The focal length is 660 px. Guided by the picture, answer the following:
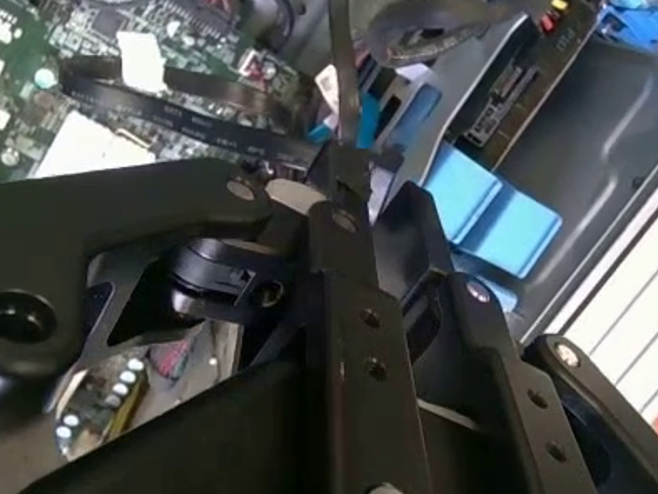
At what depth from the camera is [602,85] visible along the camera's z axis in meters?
0.267

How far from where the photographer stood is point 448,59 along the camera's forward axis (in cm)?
23.7

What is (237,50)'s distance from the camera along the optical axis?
31.2 cm

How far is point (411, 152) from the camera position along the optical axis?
22.6 cm

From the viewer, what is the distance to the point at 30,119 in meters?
0.306

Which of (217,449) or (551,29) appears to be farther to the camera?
(551,29)

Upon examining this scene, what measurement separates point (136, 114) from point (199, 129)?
22 mm

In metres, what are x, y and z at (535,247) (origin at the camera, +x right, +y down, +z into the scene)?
(0.072, 0.000, 0.227)

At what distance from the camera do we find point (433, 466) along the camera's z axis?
0.082m

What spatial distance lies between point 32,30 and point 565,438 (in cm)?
28.8

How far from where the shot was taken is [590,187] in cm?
24.7

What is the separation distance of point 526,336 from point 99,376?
23.7cm

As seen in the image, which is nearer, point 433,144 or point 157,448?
point 157,448

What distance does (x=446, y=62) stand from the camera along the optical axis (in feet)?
0.772

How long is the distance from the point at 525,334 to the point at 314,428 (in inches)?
7.05

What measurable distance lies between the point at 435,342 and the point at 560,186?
170 millimetres

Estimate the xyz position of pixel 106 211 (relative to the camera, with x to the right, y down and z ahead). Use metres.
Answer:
(-0.030, -0.005, 0.089)

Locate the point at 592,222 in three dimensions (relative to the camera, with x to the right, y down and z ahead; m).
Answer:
(0.096, -0.009, 0.237)

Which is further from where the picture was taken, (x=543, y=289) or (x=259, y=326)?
(x=543, y=289)

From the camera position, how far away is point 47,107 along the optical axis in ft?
0.994

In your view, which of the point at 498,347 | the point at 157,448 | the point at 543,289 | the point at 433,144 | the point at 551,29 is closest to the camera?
the point at 157,448

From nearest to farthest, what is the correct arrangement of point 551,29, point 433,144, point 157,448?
point 157,448
point 551,29
point 433,144

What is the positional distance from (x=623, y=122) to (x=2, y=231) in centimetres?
23.3
